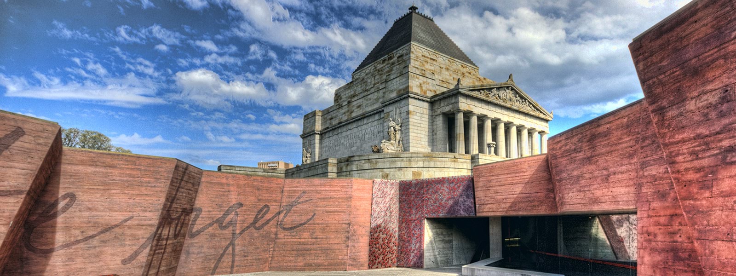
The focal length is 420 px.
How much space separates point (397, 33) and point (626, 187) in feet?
112

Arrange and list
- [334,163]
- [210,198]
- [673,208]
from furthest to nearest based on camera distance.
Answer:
1. [334,163]
2. [210,198]
3. [673,208]

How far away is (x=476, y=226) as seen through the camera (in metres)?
23.7

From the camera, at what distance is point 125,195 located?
14.8 meters

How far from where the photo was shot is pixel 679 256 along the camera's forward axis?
9.68m

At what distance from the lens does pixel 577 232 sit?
67.5ft

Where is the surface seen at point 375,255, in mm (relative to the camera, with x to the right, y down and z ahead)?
(354, 5809, 20625)

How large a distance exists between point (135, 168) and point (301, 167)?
58.5 feet

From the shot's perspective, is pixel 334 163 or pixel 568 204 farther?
pixel 334 163

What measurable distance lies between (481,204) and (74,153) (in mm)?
15691

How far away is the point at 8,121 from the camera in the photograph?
38.5 ft

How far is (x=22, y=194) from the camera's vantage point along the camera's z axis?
1162cm

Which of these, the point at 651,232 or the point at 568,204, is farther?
the point at 568,204

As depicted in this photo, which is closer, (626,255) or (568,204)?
(568,204)

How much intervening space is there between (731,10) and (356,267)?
54.0 ft

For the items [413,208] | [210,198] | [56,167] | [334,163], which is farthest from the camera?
[334,163]

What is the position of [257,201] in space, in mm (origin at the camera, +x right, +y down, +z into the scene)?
(-5215, 2981, 19594)

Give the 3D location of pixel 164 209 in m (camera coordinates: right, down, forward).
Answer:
(-7.62, 2.70, 15.57)

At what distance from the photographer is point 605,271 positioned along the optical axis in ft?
59.5

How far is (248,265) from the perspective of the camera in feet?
61.3

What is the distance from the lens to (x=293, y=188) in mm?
20500

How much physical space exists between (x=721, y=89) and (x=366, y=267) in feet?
50.8

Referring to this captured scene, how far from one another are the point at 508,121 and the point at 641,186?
28348 mm
